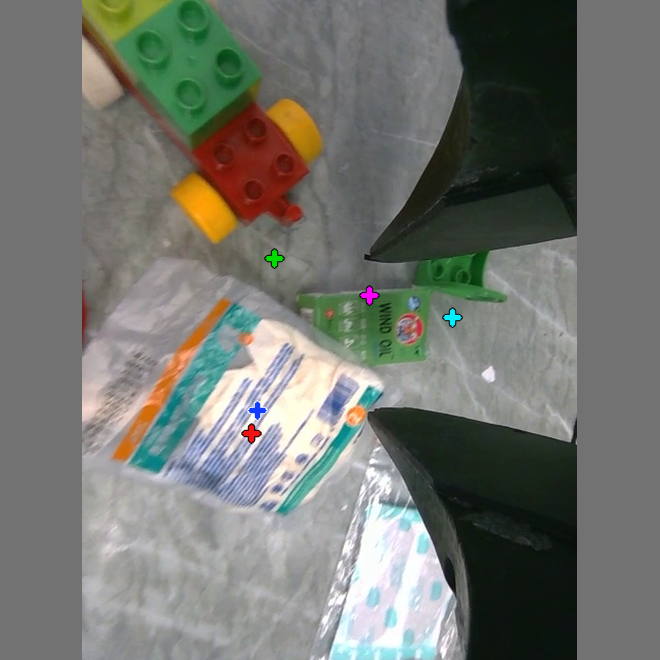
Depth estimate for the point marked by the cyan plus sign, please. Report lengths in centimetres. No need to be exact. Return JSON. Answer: {"result_cm": 22}
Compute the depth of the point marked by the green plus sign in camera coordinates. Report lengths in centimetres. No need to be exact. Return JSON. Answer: {"result_cm": 19}
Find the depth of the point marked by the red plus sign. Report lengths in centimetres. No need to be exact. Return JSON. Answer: {"result_cm": 18}
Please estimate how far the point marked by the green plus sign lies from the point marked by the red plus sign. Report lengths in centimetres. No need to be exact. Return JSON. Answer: {"result_cm": 8}
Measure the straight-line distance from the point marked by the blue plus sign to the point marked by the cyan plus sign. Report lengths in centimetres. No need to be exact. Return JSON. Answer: {"result_cm": 11}
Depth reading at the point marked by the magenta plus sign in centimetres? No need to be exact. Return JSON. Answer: {"result_cm": 18}
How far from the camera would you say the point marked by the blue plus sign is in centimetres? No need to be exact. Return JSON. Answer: {"result_cm": 17}
